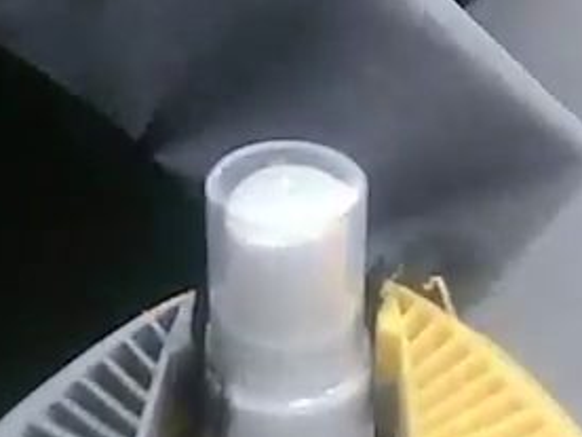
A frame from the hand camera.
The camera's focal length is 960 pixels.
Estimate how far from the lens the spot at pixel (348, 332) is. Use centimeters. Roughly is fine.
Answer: 12 cm.
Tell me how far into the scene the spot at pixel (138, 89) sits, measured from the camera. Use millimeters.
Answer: 519 mm.
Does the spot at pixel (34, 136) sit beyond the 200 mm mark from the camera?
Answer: Yes.
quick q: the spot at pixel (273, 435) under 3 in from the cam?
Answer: No.
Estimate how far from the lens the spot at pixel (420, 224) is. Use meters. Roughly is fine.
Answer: 0.54 m.
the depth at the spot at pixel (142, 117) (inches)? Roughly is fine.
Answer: 21 in.
